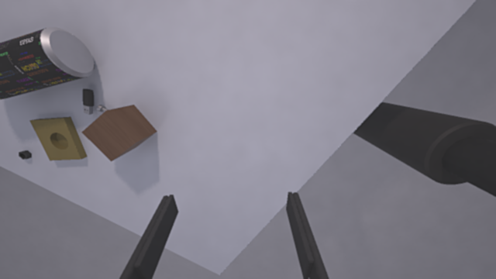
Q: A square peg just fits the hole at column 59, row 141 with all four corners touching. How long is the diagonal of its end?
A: Approx. 0.027 m
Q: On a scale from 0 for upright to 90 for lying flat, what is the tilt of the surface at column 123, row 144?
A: Approx. 89°
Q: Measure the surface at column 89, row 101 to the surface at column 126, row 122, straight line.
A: Approx. 0.077 m
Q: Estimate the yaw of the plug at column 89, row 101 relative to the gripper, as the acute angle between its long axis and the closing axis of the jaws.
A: Approx. 73°
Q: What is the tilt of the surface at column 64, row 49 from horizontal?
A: Approx. 90°
